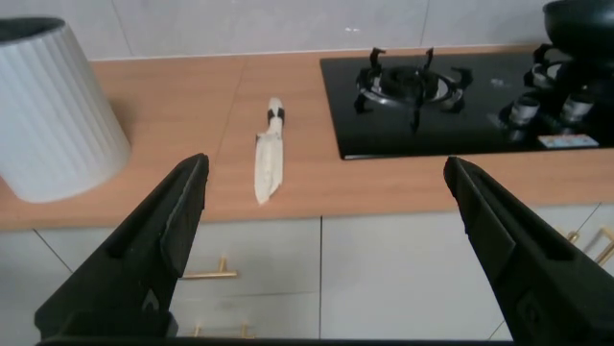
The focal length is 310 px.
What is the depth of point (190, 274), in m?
0.502
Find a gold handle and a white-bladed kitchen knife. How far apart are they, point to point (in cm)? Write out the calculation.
Gold handle: pixel (223, 274), depth ~ 49.0 cm
White-bladed kitchen knife: pixel (270, 140), depth ~ 49.4 cm
Difference across the image ~ 22.2 cm
Depth difference = 49.4 - 49.0 = 0.4 cm
Total distance = sqrt(difference across the image**2 + depth difference**2) = sqrt(22.2**2 + 0.4**2) = 22.2 cm
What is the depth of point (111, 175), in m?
0.455
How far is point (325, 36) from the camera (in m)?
0.830
